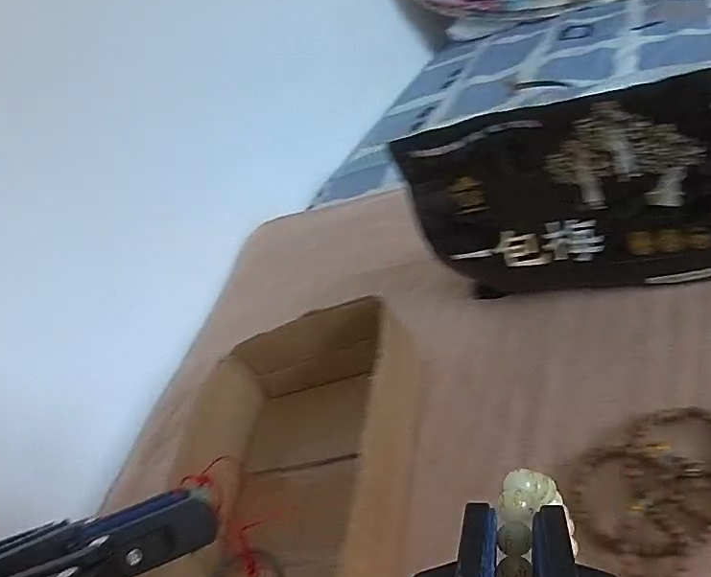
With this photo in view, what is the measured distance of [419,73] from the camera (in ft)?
3.769

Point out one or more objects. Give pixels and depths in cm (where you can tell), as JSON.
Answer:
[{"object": "brown bead mala", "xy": [681, 476], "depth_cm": 25.1}, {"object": "black printed bag", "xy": [595, 189], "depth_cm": 34.9}, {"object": "pale bead bracelet", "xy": [528, 496]}]

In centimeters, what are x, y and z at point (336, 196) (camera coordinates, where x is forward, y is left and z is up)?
(84.3, 3.0, 13.2)

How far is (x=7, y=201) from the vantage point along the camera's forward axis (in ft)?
1.785

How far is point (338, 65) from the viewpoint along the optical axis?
3.200 ft

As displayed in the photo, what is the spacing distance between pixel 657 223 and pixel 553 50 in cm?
64.1

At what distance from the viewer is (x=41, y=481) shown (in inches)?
20.98

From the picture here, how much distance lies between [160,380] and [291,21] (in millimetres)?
590

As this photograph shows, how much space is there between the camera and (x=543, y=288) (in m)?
0.414

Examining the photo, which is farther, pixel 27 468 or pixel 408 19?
pixel 408 19

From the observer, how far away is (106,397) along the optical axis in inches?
24.08

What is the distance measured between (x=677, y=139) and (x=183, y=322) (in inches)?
22.87

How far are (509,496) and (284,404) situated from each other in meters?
0.392

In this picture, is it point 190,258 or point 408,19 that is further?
point 408,19

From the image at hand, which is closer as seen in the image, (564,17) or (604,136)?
(604,136)

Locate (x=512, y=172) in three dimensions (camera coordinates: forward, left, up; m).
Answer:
(0.375, -0.101, 0.078)

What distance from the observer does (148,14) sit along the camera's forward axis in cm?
68.9

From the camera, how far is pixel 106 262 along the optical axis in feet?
2.079
